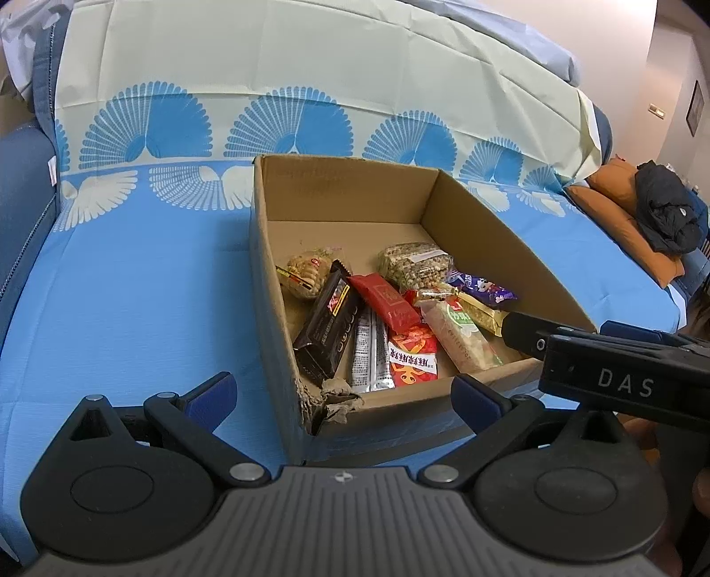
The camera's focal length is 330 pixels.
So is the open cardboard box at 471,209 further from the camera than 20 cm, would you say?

yes

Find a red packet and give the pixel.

386,302

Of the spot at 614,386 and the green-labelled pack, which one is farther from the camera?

green-labelled pack

